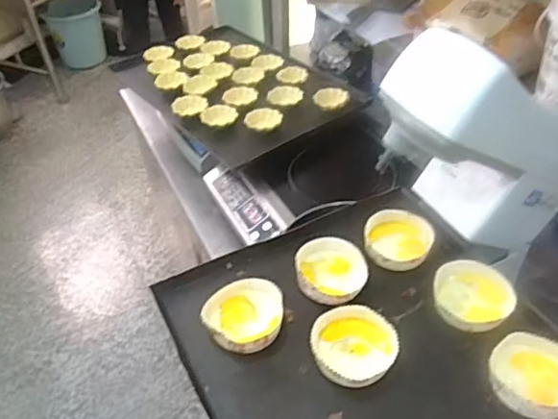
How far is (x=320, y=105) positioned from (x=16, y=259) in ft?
5.222

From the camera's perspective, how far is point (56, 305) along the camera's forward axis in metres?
2.002

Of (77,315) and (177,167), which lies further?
(77,315)

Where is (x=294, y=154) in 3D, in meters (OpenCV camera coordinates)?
(0.032, -0.117, 1.124)

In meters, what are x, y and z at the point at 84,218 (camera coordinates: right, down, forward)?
(-0.881, 0.041, 2.402)

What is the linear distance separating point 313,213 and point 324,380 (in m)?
0.272

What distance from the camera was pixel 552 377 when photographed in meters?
0.579

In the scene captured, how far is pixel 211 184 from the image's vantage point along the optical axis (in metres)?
1.146

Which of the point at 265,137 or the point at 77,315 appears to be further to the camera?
the point at 77,315

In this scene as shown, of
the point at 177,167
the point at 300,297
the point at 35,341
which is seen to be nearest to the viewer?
the point at 300,297

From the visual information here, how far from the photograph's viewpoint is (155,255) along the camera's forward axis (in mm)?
2192

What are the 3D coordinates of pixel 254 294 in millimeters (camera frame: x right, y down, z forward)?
(-30, 106, 664)

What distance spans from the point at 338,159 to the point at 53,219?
1.710 meters

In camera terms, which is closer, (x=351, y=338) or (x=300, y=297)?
(x=351, y=338)

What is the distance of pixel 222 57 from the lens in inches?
56.99

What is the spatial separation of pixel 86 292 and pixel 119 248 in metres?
0.251

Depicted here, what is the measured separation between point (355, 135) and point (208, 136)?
1.067 ft

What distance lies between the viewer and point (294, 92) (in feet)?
4.146

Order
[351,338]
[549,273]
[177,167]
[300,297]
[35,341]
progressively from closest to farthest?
1. [351,338]
2. [300,297]
3. [549,273]
4. [177,167]
5. [35,341]

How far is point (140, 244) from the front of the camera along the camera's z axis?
2.241 meters

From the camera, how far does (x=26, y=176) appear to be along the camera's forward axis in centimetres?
260.9

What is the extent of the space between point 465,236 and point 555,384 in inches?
9.02

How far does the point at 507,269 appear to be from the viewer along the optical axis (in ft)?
2.740
